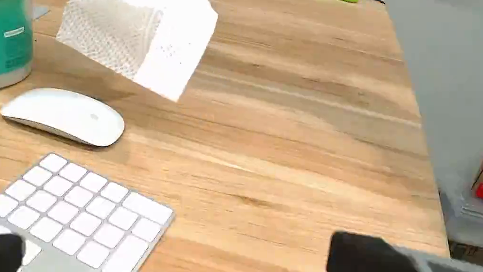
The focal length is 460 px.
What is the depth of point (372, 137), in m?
0.47
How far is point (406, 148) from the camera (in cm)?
46.2
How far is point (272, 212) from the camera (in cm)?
35.6
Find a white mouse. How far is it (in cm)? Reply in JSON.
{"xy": [62, 117], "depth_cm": 39.9}
